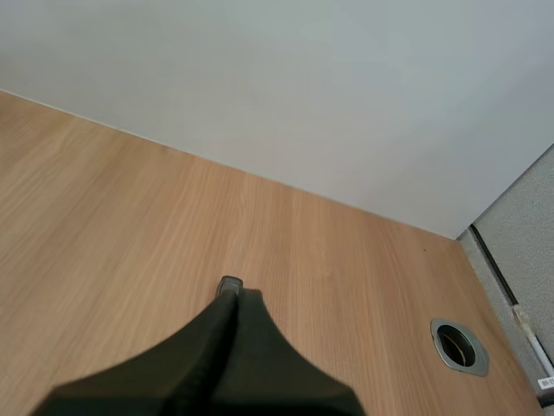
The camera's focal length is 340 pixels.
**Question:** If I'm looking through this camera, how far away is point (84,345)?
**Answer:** 287 millimetres

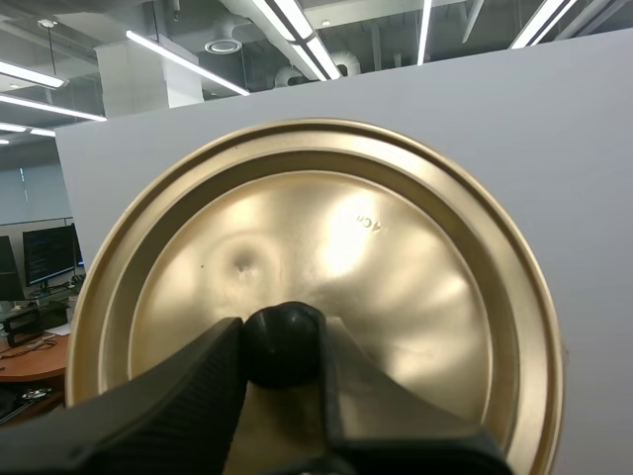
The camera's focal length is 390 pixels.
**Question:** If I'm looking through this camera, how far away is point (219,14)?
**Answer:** 3559 millimetres

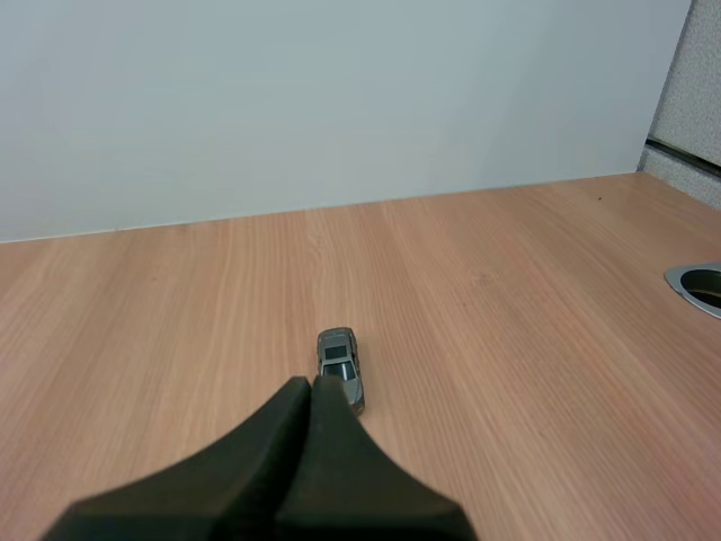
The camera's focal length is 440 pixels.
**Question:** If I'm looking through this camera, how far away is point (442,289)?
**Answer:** 360 millimetres

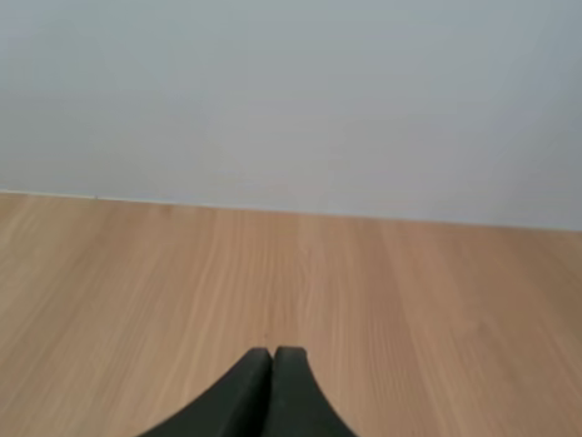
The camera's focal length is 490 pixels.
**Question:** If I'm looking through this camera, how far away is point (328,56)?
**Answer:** 427 millimetres

